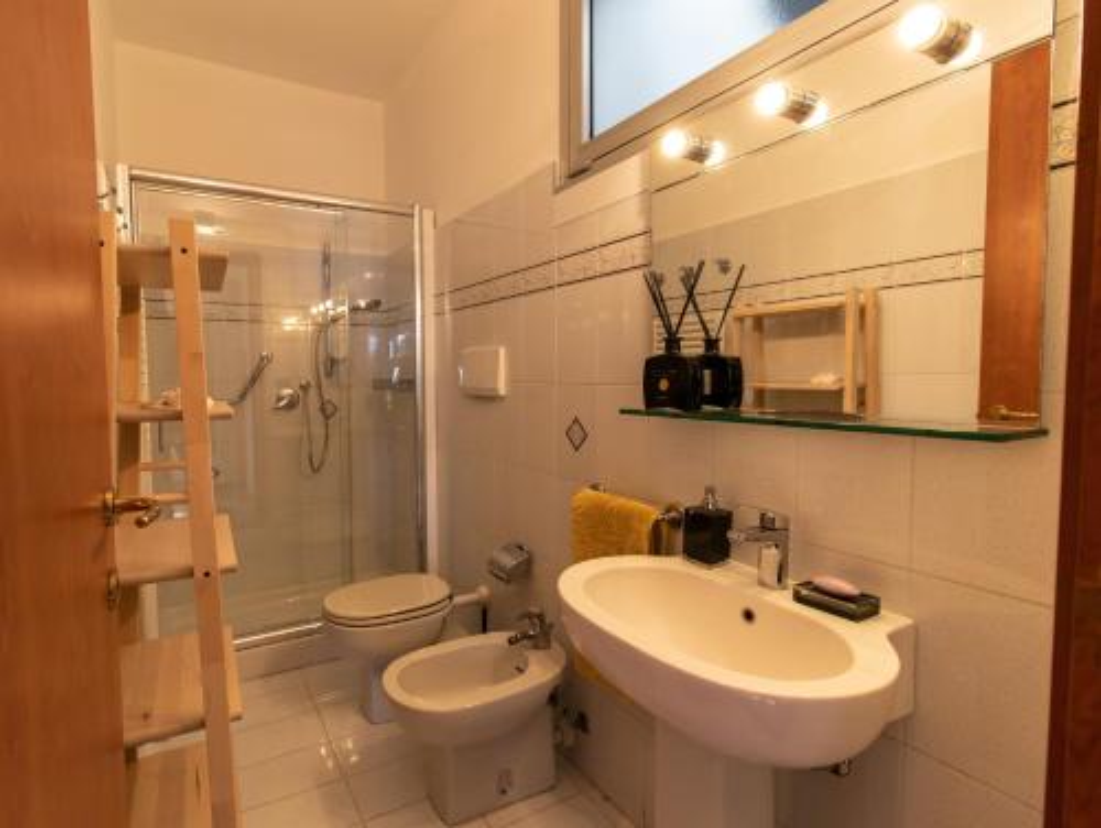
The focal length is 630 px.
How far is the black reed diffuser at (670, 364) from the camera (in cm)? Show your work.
Opposite edges: (690, 269), (688, 410)
Physical size ≈ 30.7 cm
Size in the image = sqrt((690 - 688)^2 + (410 - 269)^2) = 141 px
Distance from the camera = focal length * physical size / size in the image = 630 * 30.7 / 141 = 137.2 cm
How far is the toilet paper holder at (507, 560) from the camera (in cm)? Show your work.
Opposite edges: (487, 561), (532, 561)
Physical size ≈ 14.9 cm
Size in the image = 532 - 487 = 45 px
Distance from the camera = focal length * physical size / size in the image = 630 * 14.9 / 45 = 208.6 cm
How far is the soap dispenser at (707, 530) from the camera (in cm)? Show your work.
Opposite edges: (708, 486), (707, 565)
Physical size ≈ 16.4 cm
Size in the image = sqrt((708 - 707)^2 + (565 - 486)^2) = 79 px
Distance from the camera = focal length * physical size / size in the image = 630 * 16.4 / 79 = 130.8 cm
